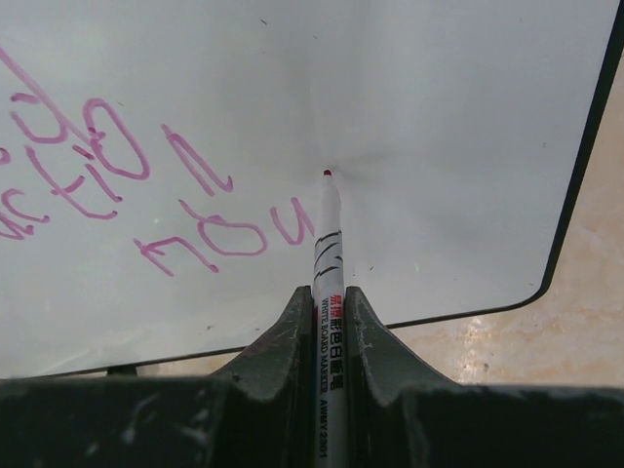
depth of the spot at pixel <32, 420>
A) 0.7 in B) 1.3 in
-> B) 1.3 in
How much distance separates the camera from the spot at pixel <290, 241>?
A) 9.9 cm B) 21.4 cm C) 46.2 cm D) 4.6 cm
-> B) 21.4 cm
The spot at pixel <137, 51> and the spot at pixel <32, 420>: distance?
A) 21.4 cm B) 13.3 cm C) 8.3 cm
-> B) 13.3 cm
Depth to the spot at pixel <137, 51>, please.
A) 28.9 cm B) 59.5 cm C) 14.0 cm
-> C) 14.0 cm
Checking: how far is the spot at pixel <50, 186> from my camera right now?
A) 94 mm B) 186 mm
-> B) 186 mm
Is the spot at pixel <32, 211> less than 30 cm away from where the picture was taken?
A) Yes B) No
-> A) Yes
